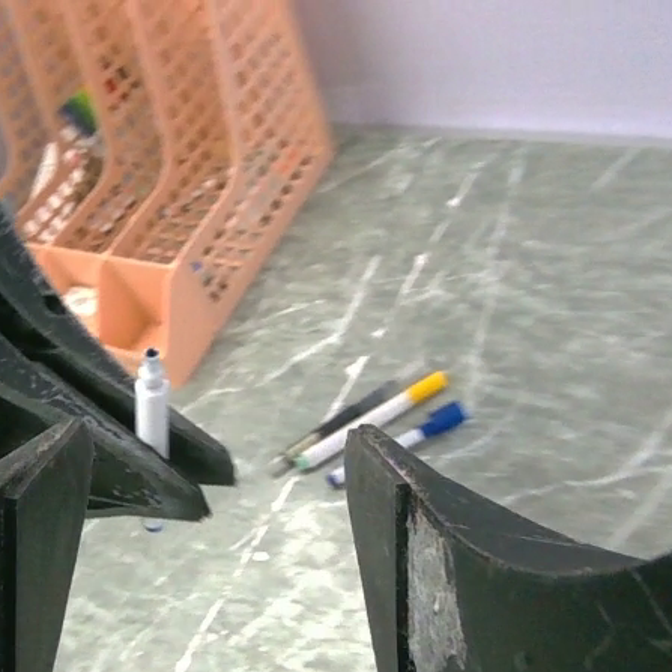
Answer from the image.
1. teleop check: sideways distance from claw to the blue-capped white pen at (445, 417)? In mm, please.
144 millimetres right
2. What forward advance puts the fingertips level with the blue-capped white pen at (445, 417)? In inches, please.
Approximately 6.9 inches
